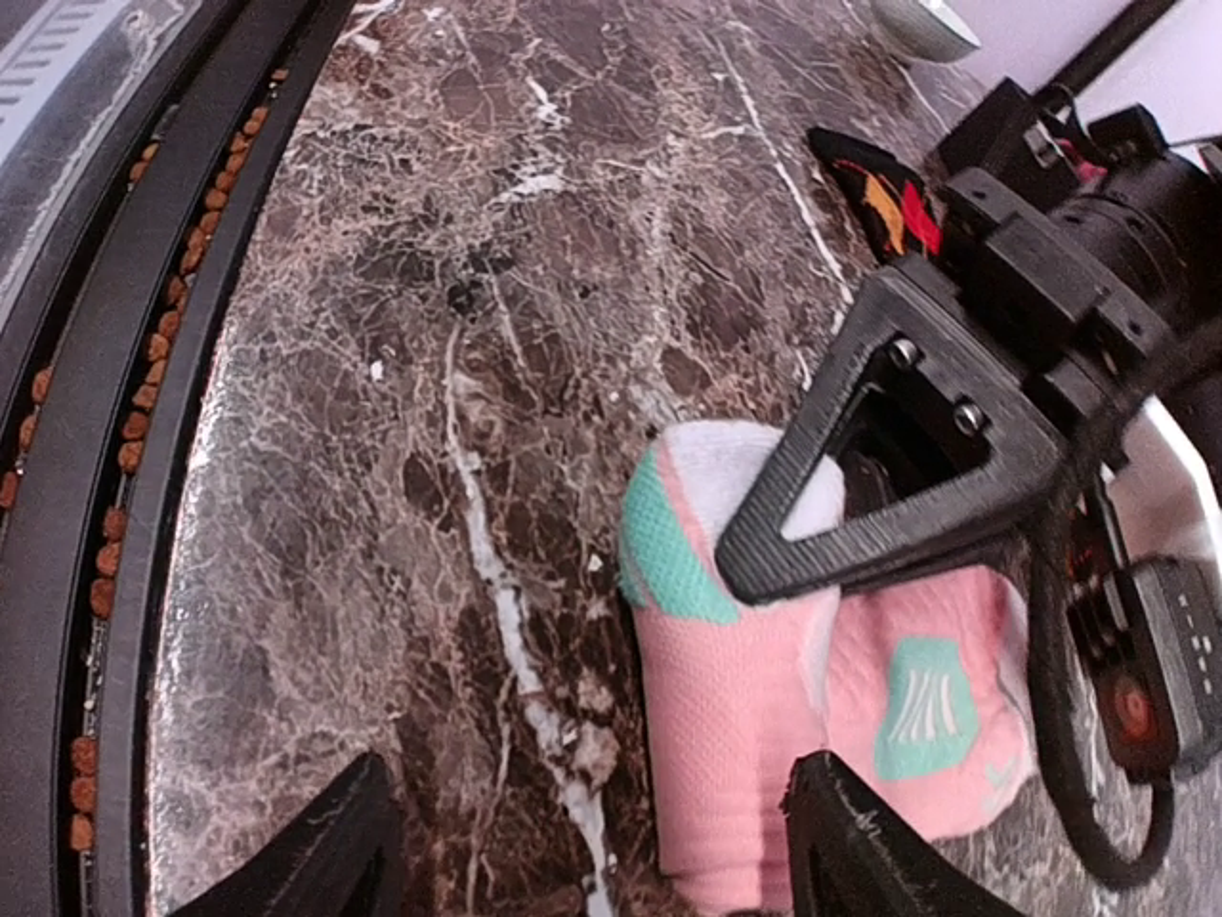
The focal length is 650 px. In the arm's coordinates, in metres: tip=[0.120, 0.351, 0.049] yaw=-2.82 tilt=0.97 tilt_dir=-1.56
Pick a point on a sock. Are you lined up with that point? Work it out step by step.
Sock: at (753, 688)
Where the gripper would land if lowered vertically: (517, 781)
Gap right in the image ≈ 0.038 m
Gap up in the image ≈ 0.018 m
Image right, in the arm's axes = (cos(yaw), sin(yaw)) = (cos(-2.82), sin(-2.82)) = (-0.949, -0.316)
Image up, in the arm's axes = (-sin(yaw), cos(yaw)) = (0.316, -0.949)
Move = gap right × image right + gap up × image up = 0.038 × (-0.949, -0.316) + 0.018 × (0.316, -0.949) = (-0.030, -0.029) m
Goal = tip + move = (0.120, 0.351) + (-0.030, -0.029) = (0.090, 0.322) m
Length of the move = √((-0.030)² + (-0.029)²) = 0.042 m
Lined up (within 0.02 m)? 0.042 ≥ 0.02, so no
